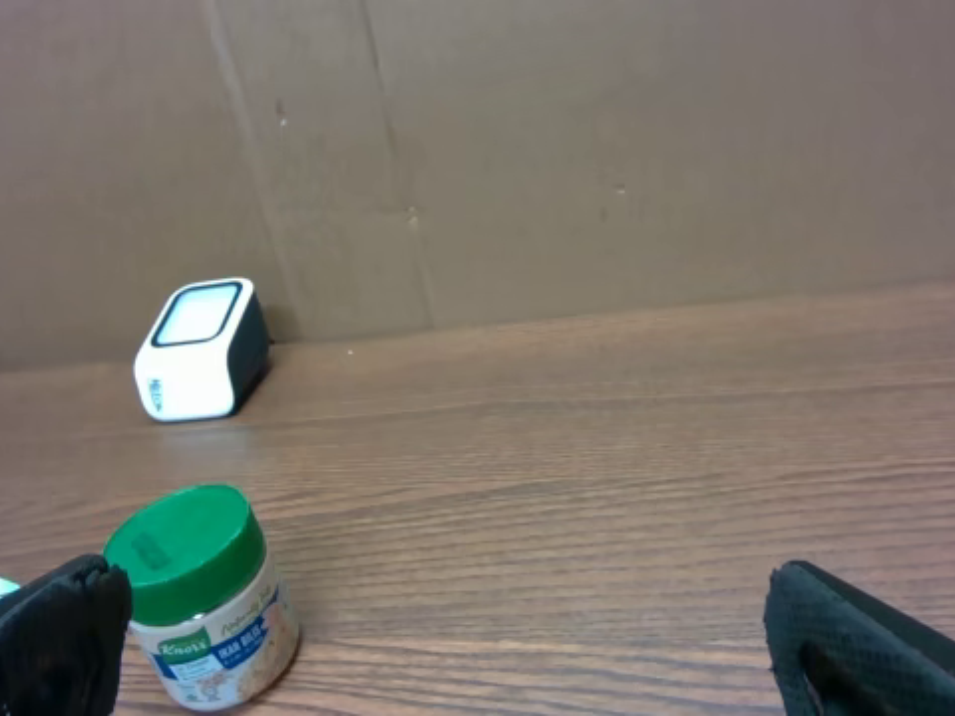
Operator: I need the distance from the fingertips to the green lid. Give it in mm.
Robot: 223 mm, roughly.
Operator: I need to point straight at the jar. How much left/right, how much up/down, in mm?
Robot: The offset is 105 mm to the left and 150 mm down.
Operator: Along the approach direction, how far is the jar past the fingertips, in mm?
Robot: Approx. 129 mm.
